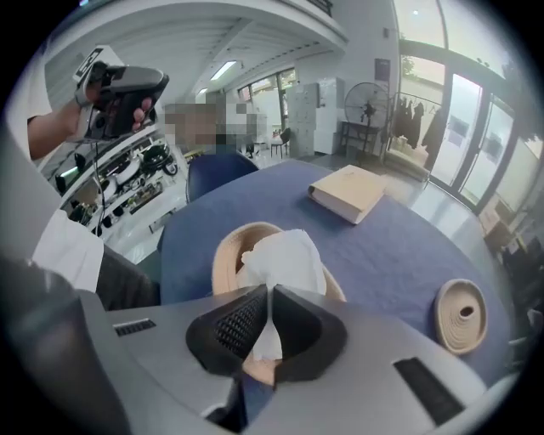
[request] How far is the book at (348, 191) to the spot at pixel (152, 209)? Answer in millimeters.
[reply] They're about 1870 mm apart.
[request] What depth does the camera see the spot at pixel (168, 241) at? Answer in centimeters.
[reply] 30.8 cm or so.
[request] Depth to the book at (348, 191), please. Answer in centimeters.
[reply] The camera is 30.2 cm from the book at (348, 191).
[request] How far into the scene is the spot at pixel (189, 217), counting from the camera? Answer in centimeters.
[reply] It's 37.5 cm away.
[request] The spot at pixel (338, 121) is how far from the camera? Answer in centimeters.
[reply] I'd estimate 213.3 cm.
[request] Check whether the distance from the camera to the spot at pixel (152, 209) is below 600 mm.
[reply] nope
